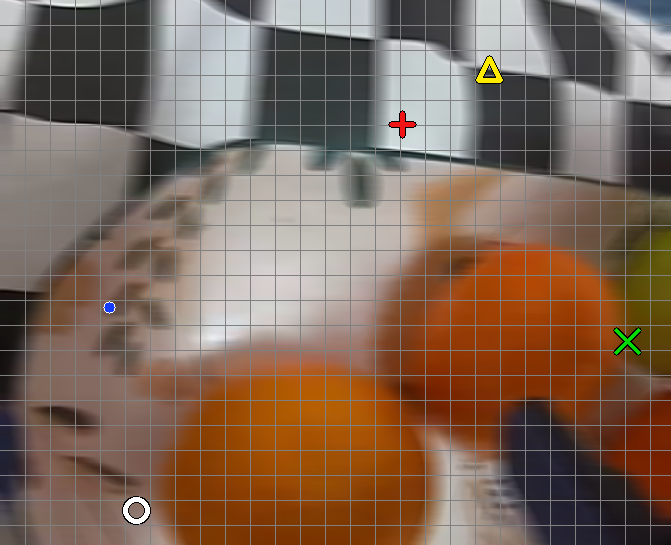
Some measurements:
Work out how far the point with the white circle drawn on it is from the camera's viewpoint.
159 millimeters
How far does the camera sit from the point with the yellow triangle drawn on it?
211 millimeters
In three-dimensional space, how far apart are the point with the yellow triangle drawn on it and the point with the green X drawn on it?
106 millimeters
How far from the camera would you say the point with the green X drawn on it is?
204 millimeters
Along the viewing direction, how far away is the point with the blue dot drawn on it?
150 millimeters
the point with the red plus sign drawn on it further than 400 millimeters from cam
No
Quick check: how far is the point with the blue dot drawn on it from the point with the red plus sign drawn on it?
102 millimeters
